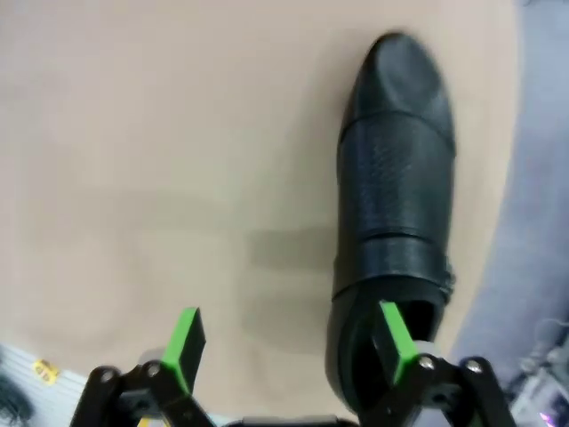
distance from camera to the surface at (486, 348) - 130.2 centimetres
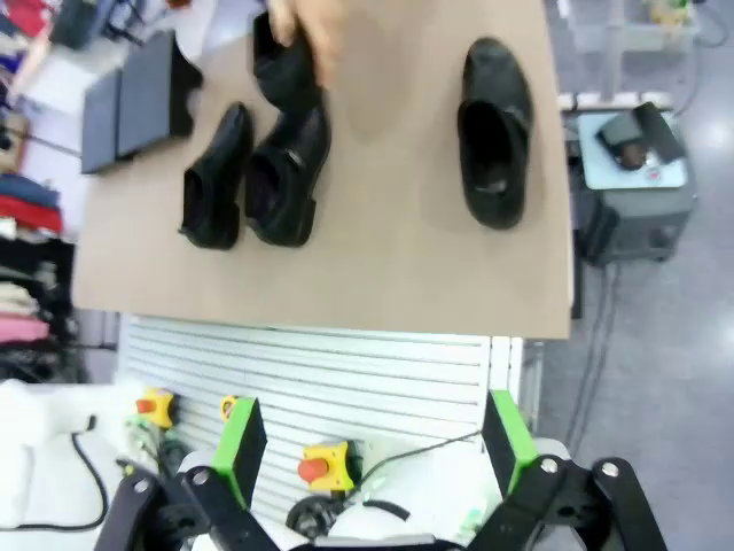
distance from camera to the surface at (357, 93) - 60.4 centimetres
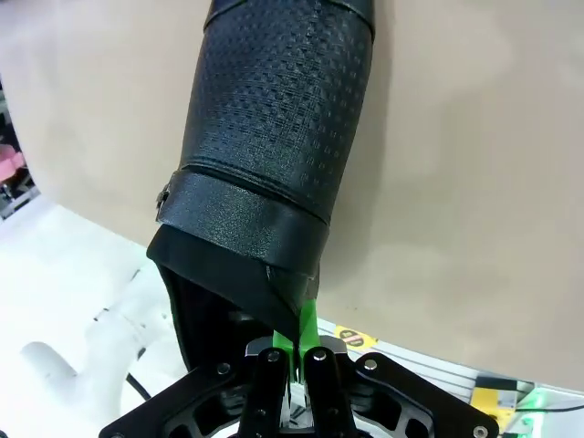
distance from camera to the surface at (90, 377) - 44.3 centimetres
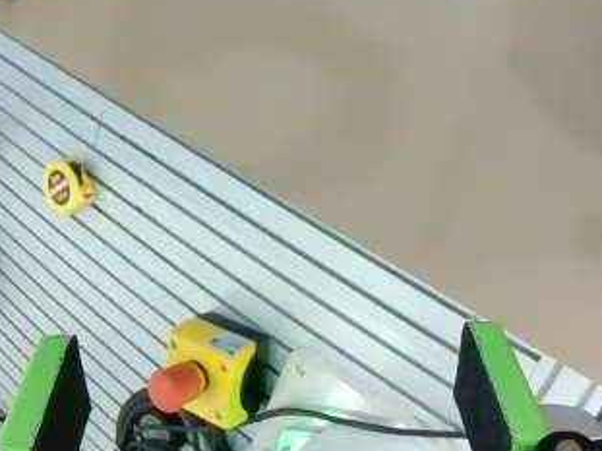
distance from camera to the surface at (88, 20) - 47.6 centimetres
